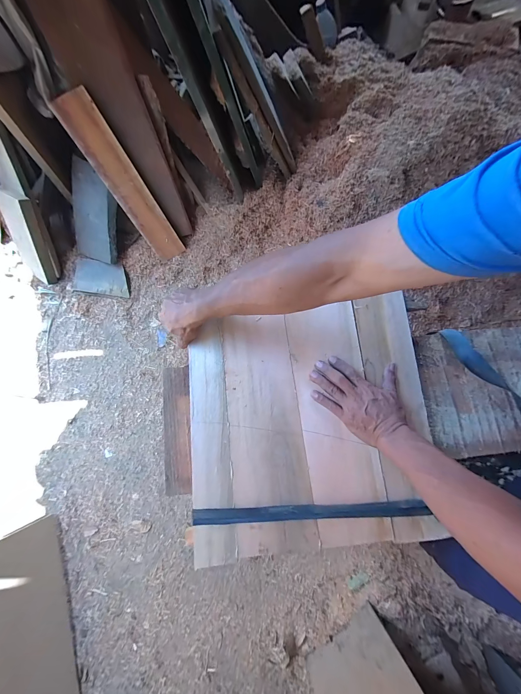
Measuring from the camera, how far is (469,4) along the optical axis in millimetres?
1101

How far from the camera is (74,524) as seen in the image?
3.012 feet

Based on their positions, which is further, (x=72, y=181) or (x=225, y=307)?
(x=72, y=181)

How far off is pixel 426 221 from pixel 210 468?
443mm

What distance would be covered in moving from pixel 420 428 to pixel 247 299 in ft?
1.260

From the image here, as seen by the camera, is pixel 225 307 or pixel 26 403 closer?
pixel 225 307

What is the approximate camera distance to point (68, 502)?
93.4 cm

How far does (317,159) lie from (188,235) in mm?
554

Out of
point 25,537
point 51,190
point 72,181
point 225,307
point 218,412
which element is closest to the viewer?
point 225,307

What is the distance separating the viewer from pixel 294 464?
45.6 centimetres

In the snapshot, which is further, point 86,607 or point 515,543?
point 86,607

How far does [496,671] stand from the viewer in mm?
847

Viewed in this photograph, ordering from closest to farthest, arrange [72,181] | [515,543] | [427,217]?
1. [427,217]
2. [515,543]
3. [72,181]

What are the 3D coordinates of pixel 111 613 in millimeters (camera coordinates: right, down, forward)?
(-478, 852, 867)

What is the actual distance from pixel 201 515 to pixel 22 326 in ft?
3.674

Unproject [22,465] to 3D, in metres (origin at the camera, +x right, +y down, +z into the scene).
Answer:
(-0.850, 0.424, 0.969)

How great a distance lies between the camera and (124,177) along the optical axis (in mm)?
907

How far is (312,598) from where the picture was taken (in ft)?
2.982

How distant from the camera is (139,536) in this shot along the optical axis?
0.909m

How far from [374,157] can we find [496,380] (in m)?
0.727

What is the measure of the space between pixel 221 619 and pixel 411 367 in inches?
39.76

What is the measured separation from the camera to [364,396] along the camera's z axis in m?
0.444

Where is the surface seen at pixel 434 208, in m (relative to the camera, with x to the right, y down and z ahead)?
(0.133, -0.106, 0.208)
